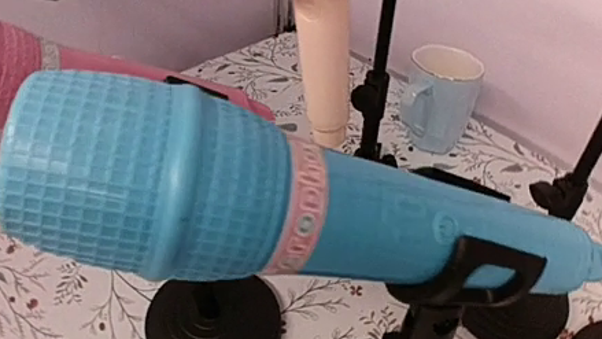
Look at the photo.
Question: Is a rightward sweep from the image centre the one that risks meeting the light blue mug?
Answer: yes

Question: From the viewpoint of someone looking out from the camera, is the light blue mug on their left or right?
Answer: right

